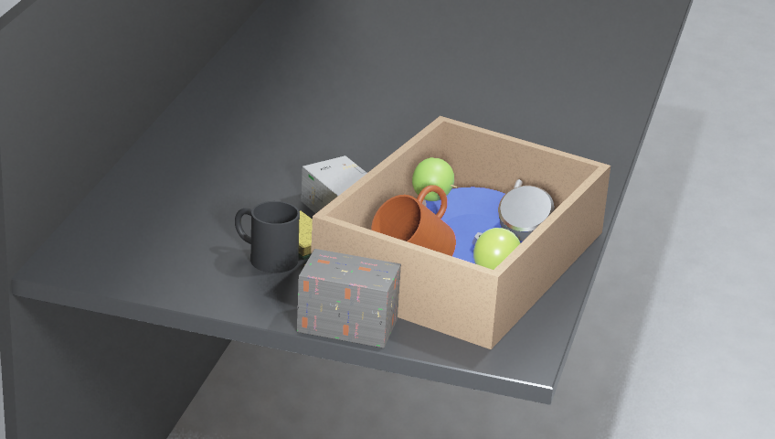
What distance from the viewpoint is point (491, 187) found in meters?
2.907

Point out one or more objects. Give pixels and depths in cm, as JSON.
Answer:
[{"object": "can", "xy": [525, 209], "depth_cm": 272.4}]

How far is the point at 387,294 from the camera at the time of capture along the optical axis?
8.168ft

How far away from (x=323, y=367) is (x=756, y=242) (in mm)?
1181

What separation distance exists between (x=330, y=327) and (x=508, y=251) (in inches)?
11.56

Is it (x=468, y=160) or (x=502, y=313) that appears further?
(x=468, y=160)

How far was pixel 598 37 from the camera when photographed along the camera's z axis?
3530 mm

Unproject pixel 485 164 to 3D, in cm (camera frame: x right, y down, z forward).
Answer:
(15.8, -8.9, 289.4)

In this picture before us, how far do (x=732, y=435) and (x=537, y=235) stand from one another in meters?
1.188

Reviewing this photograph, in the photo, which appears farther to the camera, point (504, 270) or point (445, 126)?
point (445, 126)

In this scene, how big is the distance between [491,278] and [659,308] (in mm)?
1587

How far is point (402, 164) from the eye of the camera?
9.198ft

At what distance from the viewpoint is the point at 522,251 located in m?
2.553

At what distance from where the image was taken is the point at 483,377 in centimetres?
249.4

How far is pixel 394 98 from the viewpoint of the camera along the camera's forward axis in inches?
127.56

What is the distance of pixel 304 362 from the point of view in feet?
12.294

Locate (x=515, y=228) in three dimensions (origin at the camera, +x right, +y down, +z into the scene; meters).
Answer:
(0.193, 0.013, 2.709)

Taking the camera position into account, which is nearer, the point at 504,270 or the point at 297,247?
the point at 504,270
